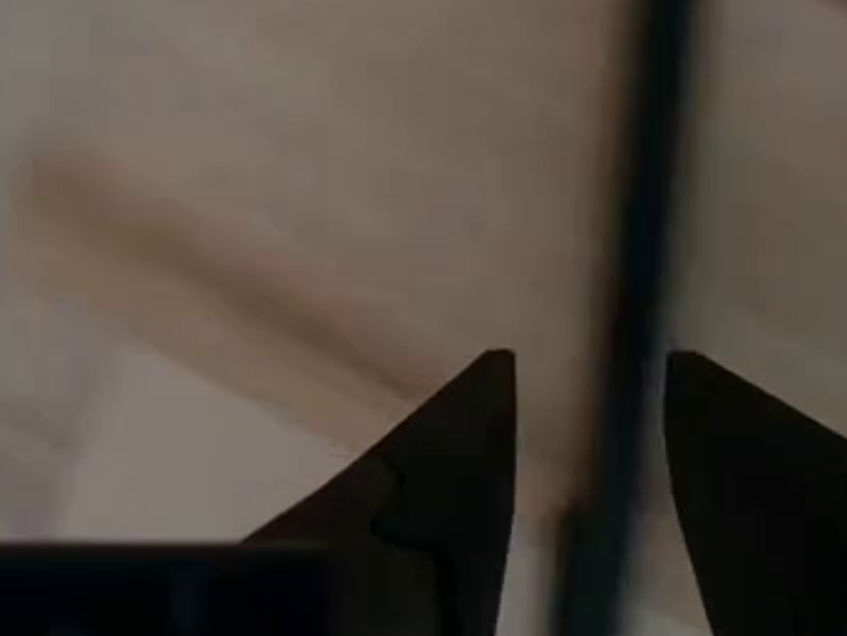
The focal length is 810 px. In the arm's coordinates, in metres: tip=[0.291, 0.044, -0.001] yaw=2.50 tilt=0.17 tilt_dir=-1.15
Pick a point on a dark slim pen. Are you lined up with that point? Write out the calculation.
Dark slim pen: at (649, 172)
Spot straight below the gripper: (612, 356)
Gap right in the image ~ 0.005 m
Gap up in the image ~ 0.027 m
Image right, in the arm's axes = (cos(yaw), sin(yaw)) = (cos(2.50), sin(2.50)) = (-0.801, 0.598)
Image up, in the arm's axes = (-sin(yaw), cos(yaw)) = (-0.598, -0.801)
Move = gap right * image right + gap up * image up = 0.005 * (-0.801, 0.598) + 0.027 * (-0.598, -0.801) = (-0.020, -0.019) m
Goal = tip + move = (0.291, 0.044) + (-0.020, -0.019) = (0.271, 0.025) m
Distance to move = sqrt((-0.020)**2 + (-0.019)**2) = 0.028 m
Lined up (within 0.02 m)? 0.028 >= 0.02, so no
